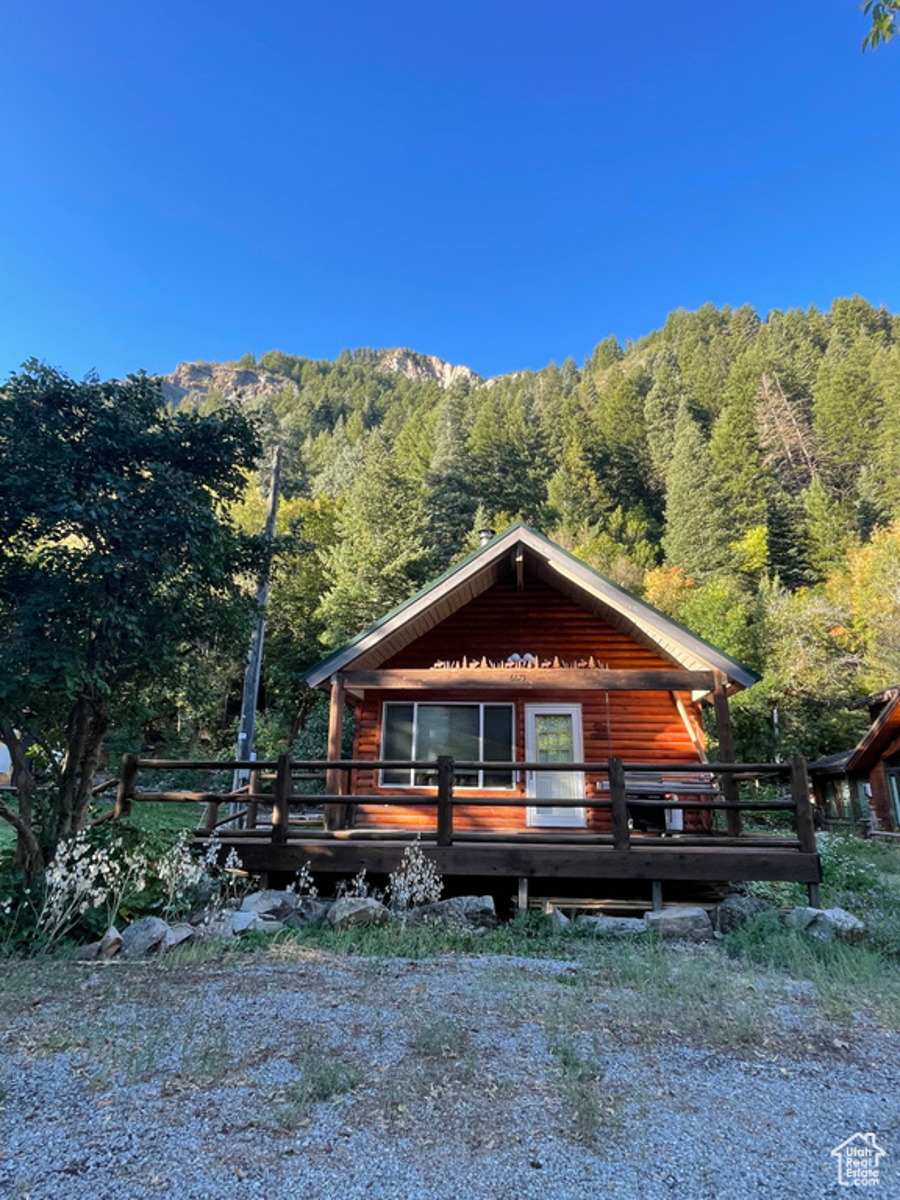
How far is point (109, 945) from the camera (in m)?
5.629
